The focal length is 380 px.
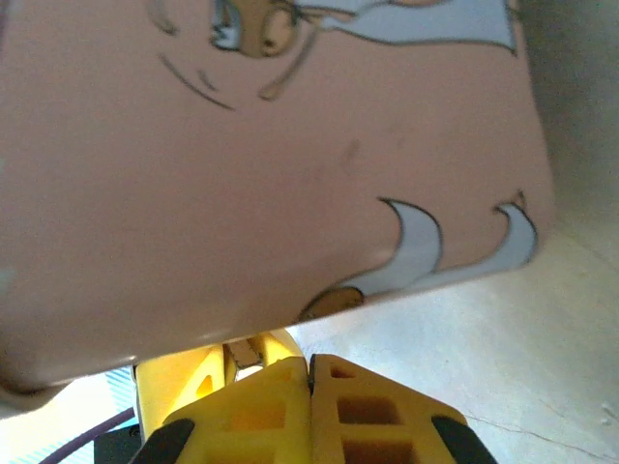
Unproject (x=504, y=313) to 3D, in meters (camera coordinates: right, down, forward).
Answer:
(0.053, 0.021, 0.100)

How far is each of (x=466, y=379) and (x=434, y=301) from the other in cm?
2.9

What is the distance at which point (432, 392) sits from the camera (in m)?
0.164

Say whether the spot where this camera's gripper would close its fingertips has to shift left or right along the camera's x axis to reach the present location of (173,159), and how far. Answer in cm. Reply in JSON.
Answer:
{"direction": "left", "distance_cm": 1.9}

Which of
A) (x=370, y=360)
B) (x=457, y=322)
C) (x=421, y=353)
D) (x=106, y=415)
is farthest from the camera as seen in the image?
(x=106, y=415)

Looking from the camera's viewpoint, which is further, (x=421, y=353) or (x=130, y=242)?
(x=421, y=353)

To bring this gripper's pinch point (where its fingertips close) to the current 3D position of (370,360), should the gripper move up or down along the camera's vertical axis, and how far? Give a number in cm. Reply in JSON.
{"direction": "down", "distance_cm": 4.6}

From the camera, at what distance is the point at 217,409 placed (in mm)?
67

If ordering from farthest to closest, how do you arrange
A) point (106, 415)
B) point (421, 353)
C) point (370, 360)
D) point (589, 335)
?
point (106, 415)
point (370, 360)
point (421, 353)
point (589, 335)

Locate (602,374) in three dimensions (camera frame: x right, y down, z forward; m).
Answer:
(0.060, 0.029, 0.077)

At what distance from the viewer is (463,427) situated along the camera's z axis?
0.198ft

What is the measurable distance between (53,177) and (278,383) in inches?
2.10

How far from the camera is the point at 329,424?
0.202ft

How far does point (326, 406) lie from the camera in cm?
6.7

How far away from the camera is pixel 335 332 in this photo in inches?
12.72

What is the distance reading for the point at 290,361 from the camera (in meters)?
0.085

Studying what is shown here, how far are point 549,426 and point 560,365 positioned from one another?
22 millimetres

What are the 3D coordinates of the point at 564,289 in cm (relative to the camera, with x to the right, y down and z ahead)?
(5.4, 1.2, 7.9)

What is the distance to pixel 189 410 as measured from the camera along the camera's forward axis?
0.067 metres

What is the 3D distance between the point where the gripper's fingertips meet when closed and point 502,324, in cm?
5.4

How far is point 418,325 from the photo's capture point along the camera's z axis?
156 millimetres

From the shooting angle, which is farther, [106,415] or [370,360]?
[106,415]

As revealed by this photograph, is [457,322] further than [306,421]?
Yes

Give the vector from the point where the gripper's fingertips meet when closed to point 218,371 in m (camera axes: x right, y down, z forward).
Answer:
(-0.026, 0.005, 0.016)

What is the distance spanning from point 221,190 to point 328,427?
1.62 inches

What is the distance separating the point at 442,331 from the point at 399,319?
37mm
